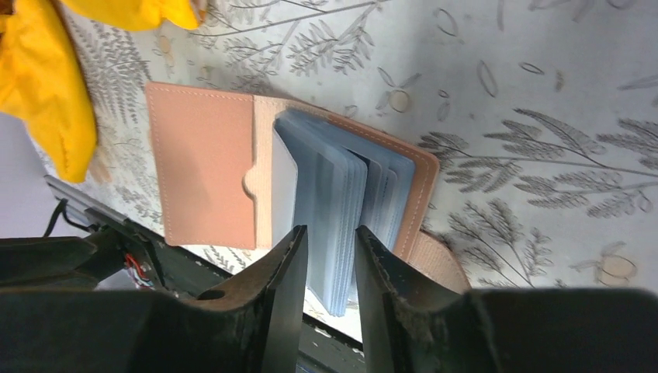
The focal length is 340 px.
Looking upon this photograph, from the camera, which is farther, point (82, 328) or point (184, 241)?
point (184, 241)

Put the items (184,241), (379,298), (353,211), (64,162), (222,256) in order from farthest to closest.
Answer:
(64,162) → (222,256) → (184,241) → (353,211) → (379,298)

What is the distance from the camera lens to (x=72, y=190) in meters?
0.541

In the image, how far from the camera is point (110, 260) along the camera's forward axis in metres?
0.444

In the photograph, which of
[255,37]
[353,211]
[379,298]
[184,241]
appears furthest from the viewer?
[184,241]

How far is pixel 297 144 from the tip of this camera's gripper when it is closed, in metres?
0.042

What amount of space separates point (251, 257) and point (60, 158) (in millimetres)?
272

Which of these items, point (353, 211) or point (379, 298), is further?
point (353, 211)

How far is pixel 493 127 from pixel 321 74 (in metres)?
0.079

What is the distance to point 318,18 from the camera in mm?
146

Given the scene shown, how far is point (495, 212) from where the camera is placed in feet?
0.445

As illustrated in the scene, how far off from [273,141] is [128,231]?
1.197ft

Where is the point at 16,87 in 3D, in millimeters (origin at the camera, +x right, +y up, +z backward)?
(-363, 118, -382)

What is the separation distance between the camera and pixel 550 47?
10.2cm

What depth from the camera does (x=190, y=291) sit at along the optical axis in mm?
395

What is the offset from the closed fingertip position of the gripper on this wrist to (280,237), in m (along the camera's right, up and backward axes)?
(-0.028, -0.008, -0.040)

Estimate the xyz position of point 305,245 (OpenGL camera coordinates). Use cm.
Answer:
(-1.1, -2.2, -13.4)

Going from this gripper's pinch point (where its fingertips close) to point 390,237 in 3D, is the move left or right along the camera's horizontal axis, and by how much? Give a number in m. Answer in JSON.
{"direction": "right", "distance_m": 0.028}

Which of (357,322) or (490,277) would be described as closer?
(490,277)

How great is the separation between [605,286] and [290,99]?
0.515 ft

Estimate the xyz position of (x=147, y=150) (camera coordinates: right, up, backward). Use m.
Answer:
(-0.170, 0.037, -0.307)

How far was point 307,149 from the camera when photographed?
0.488ft

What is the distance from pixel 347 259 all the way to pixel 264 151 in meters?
0.073

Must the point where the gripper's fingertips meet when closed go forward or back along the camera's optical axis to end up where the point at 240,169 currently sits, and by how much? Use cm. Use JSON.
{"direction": "forward", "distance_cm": 4.0}

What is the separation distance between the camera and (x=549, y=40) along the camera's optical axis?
4.01 inches

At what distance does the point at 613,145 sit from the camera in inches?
4.08

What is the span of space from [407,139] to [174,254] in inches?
12.91
